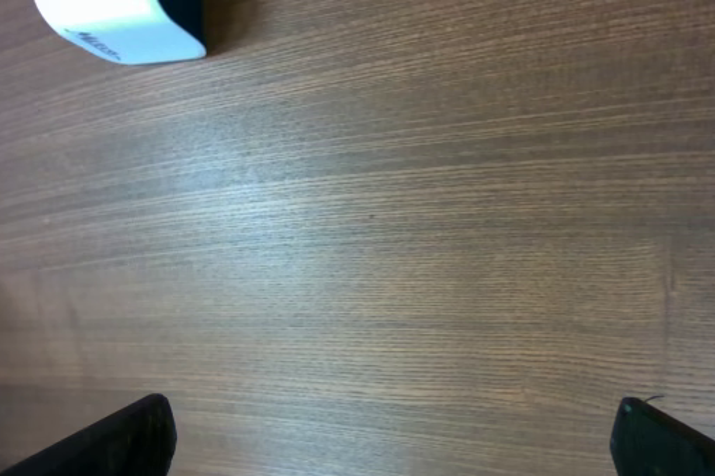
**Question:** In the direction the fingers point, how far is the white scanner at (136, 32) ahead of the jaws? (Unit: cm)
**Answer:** About 24.1 cm.

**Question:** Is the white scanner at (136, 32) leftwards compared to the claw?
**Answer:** Yes.

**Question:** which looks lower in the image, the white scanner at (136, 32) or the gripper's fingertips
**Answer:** The gripper's fingertips.

